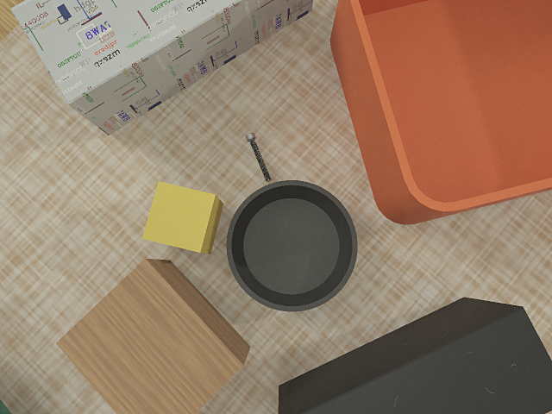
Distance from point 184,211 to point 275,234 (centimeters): 6.0 centimetres
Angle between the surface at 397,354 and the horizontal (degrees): 90°
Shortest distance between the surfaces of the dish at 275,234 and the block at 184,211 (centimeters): 0.9 centimetres
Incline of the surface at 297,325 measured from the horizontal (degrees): 0°
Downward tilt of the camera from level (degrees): 82°
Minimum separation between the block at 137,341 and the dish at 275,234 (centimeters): 2.2 centimetres
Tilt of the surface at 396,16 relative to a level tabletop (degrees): 0°
